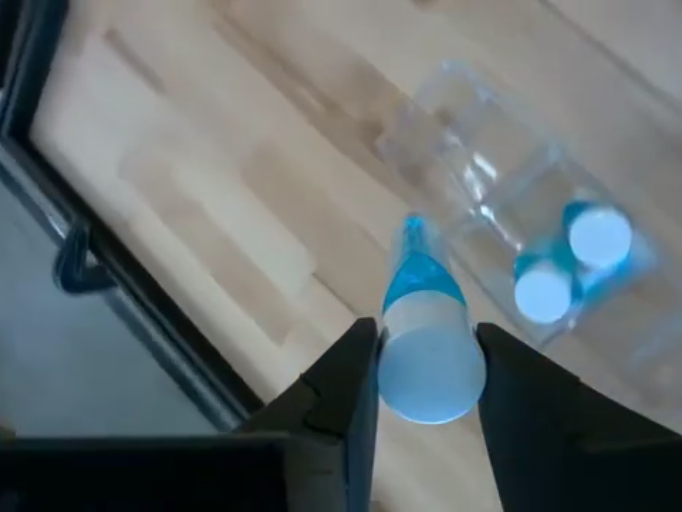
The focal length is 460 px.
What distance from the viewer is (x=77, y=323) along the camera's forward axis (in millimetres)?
1980

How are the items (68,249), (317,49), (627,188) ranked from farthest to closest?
1. (68,249)
2. (317,49)
3. (627,188)

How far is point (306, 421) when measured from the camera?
6.2cm

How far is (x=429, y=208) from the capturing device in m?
0.30

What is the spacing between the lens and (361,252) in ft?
1.10

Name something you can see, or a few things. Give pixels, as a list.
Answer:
- toothbrushing station (536, 243)

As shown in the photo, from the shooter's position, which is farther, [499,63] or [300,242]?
[300,242]

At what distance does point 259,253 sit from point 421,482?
0.724 ft

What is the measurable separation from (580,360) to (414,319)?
231 mm

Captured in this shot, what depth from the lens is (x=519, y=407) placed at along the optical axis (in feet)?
0.24

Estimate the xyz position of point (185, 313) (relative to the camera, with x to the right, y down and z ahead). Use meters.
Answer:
(-0.142, 0.053, 0.437)

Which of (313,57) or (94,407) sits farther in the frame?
(94,407)

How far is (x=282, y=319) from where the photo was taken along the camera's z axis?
383mm

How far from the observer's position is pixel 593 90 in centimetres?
24.3

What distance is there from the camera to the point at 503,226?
0.28 meters

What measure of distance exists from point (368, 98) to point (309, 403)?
275mm

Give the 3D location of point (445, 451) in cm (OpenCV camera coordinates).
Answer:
(7.8, 14.5, 33.3)

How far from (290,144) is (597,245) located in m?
0.23
